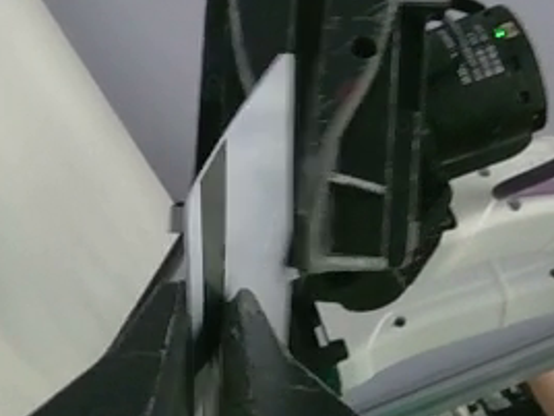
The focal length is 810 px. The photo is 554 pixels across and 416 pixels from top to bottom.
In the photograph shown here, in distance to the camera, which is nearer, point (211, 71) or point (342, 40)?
point (342, 40)

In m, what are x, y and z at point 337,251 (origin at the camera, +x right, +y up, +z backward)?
(0.017, -0.013, -0.240)

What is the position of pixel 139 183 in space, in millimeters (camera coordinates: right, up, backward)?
(-131, 24, -755)

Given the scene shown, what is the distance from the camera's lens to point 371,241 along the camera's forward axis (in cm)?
24.5

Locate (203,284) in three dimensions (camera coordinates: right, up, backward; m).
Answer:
(-0.012, -0.012, -0.131)

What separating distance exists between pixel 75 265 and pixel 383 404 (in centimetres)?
42.7

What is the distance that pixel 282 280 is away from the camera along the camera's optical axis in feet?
0.574

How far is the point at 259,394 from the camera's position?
3.66 inches

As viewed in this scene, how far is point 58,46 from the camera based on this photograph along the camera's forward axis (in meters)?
0.735

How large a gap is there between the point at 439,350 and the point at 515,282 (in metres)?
0.351

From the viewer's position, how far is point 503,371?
2.779 feet

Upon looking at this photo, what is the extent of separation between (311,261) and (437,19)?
128mm

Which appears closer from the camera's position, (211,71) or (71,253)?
(211,71)

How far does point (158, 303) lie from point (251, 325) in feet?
0.061

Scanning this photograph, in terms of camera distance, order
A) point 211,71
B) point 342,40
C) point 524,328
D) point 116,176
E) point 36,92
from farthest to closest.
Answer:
point 524,328
point 116,176
point 36,92
point 211,71
point 342,40

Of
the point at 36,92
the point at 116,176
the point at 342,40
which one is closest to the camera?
the point at 342,40

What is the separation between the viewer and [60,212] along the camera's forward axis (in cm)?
60.7

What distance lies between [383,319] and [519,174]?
140 mm

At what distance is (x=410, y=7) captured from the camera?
0.268 metres

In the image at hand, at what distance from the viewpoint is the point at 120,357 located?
0.104 m

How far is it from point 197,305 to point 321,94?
3.91 inches

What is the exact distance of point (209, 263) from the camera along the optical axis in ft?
0.439

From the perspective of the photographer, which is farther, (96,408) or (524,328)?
(524,328)
